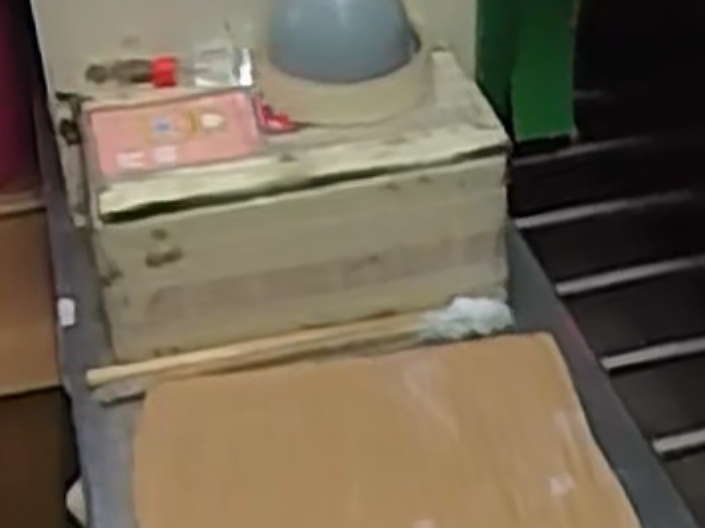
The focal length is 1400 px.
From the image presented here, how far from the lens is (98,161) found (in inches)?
25.25

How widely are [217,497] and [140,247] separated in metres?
0.116

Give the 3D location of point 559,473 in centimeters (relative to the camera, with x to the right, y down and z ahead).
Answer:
(8.5, 8.5, 58.1)

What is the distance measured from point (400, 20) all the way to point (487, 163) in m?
0.087

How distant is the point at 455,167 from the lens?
0.647 meters

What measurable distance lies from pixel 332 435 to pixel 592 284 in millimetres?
231

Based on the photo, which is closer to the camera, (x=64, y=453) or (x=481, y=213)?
(x=481, y=213)

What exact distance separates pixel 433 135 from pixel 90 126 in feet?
0.539

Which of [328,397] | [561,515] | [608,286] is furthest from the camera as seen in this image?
[608,286]

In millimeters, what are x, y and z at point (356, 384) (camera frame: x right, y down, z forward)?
(2, 53, 630)

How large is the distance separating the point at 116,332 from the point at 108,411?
37 mm

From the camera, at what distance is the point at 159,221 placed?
61.9 cm

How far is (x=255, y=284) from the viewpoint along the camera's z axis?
2.131 ft

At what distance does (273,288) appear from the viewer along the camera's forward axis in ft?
2.138

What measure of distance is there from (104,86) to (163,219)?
11.6 centimetres

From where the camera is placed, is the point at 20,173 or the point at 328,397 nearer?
the point at 328,397

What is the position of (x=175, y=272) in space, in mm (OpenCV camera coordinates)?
(-80, 4, 636)

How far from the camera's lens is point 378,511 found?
56.0cm

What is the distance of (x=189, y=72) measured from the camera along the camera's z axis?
0.694 metres

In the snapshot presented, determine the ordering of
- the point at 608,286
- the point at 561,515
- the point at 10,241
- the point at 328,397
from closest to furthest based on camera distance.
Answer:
the point at 561,515 → the point at 328,397 → the point at 608,286 → the point at 10,241

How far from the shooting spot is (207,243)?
0.632 meters

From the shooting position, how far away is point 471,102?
0.677 metres

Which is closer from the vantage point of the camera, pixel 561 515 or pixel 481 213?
pixel 561 515
